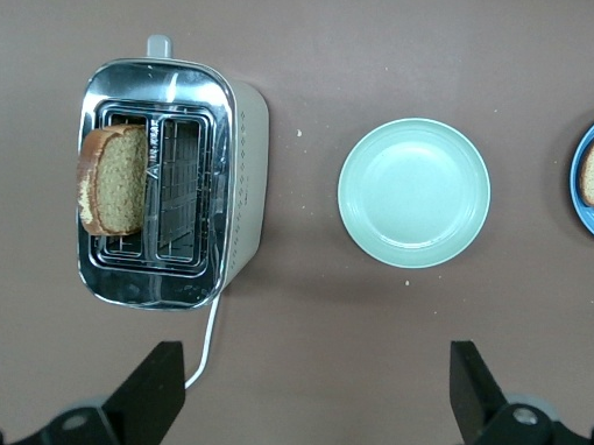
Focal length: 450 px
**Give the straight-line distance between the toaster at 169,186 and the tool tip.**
33.7 cm.

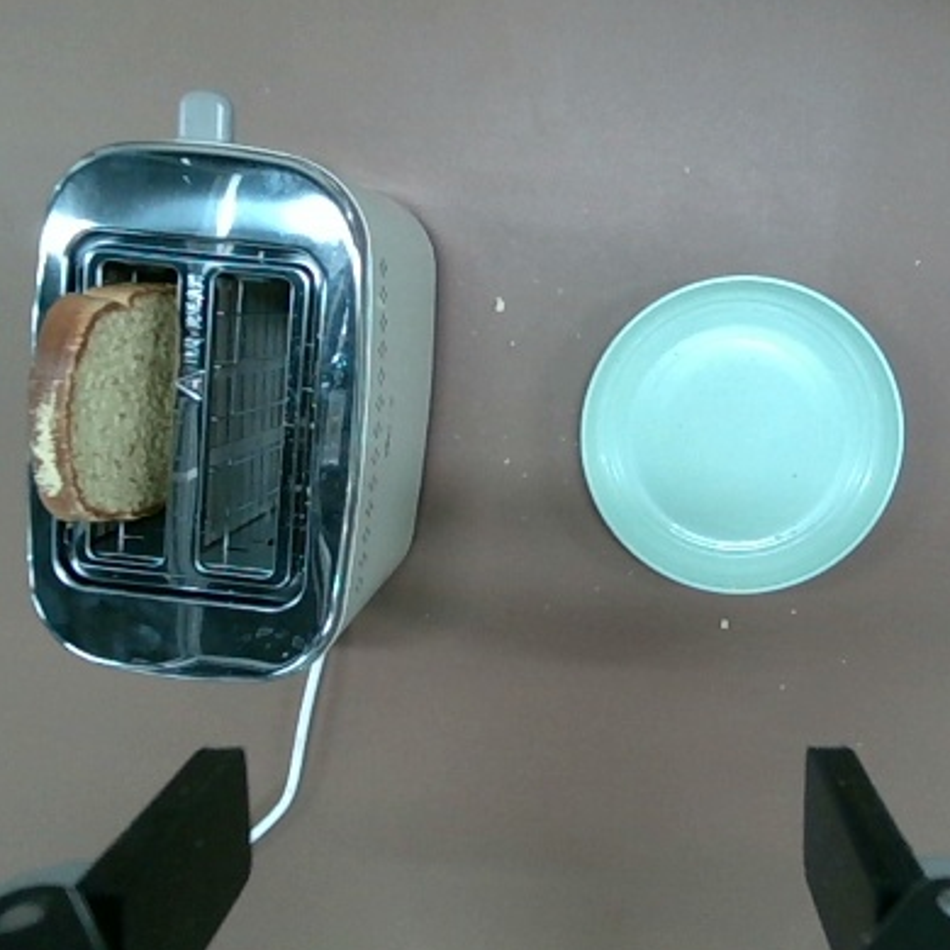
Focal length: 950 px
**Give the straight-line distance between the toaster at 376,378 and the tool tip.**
30.8 cm.

